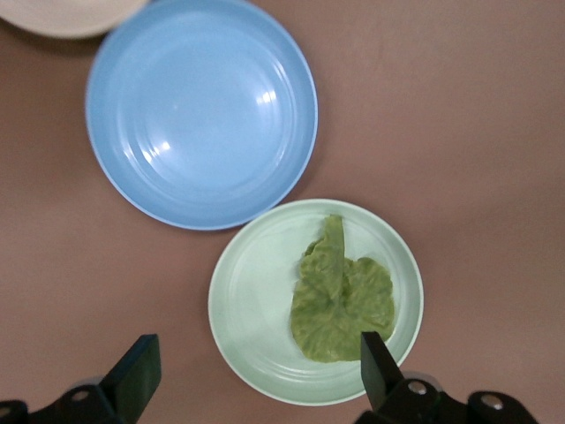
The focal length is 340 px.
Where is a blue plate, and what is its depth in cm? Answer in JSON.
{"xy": [203, 103], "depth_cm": 28.6}
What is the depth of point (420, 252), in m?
0.315
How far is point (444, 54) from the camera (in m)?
0.292
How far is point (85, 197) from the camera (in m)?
0.299
